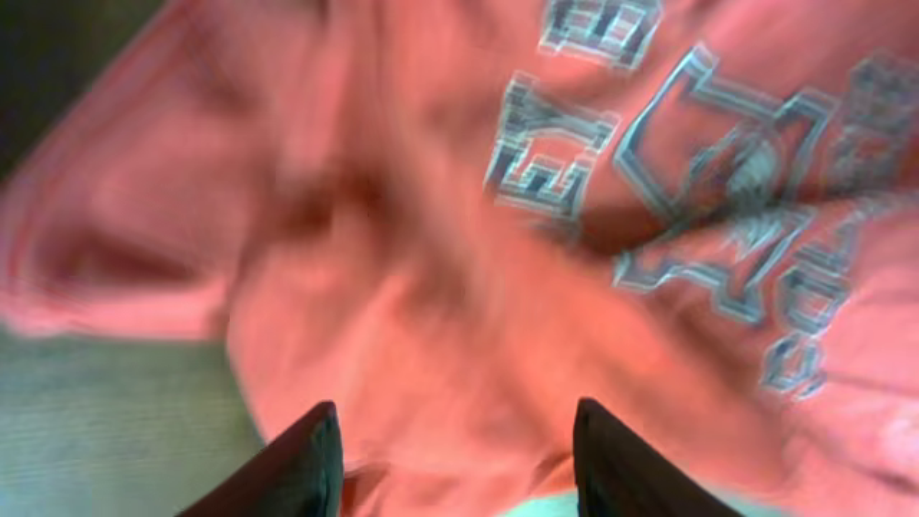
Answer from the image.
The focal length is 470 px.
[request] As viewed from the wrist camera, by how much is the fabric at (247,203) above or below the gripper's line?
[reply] 2.2 cm up
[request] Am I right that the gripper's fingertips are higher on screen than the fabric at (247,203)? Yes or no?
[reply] No
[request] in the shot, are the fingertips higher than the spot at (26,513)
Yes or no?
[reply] Yes
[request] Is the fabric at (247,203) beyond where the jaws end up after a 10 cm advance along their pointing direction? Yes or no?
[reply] No
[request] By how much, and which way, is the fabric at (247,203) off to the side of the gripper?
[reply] 6.8 cm to the left
